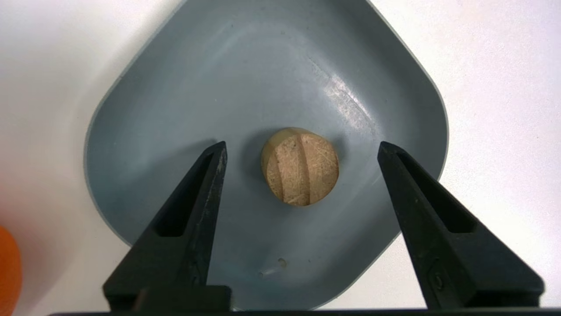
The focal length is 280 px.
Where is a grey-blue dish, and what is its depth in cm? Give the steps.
Location: (175, 87)
Endpoints: (151, 40), (389, 243)
Size in pixels = √((389 - 151)² + (243 - 40)²) = 313 px
Actual size ≈ 13.8 cm
Depth = focal length × actual size / size in pixels = 280 × 13.8 / 313 = 12.3 cm
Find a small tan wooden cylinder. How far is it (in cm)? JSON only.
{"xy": [300, 166], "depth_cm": 11.1}
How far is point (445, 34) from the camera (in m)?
0.14
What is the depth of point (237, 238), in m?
0.14
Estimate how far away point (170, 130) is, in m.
0.12
